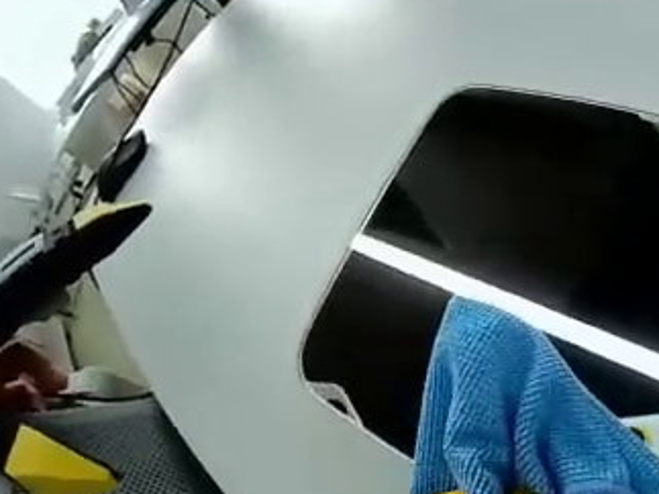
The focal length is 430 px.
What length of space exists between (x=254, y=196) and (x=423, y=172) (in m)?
0.128

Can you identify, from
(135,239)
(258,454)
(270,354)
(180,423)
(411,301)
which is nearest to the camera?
(411,301)

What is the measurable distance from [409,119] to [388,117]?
1.5cm

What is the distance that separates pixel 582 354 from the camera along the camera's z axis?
0.378 ft

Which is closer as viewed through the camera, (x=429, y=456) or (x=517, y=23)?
(x=429, y=456)

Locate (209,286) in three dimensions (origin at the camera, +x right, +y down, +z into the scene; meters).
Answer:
(-0.079, 0.023, 0.271)

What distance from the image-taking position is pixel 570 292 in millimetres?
127

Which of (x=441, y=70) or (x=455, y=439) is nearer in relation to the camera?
(x=455, y=439)

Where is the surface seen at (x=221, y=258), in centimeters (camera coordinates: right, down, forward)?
(-7.1, 0.6, 27.5)

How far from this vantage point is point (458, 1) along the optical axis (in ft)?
0.855

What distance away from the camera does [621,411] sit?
0.327 ft

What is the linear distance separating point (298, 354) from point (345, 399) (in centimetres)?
3.5

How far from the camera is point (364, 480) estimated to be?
0.151 m

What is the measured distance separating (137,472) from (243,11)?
0.586 metres

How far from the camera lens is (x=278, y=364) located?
0.204 m

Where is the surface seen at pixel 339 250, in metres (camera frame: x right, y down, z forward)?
(0.005, 0.001, 0.210)

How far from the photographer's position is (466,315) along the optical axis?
124 millimetres

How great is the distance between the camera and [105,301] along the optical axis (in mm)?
397

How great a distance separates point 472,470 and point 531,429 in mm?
19

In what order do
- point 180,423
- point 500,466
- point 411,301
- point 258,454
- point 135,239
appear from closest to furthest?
point 500,466 < point 411,301 < point 258,454 < point 180,423 < point 135,239

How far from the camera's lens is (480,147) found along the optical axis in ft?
0.585

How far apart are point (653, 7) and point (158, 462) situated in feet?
1.288
